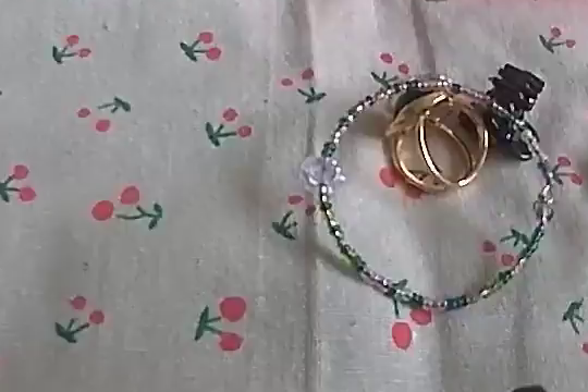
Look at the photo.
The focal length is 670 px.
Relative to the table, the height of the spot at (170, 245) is 0.0 centimetres.
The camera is 14.8 centimetres above the table.
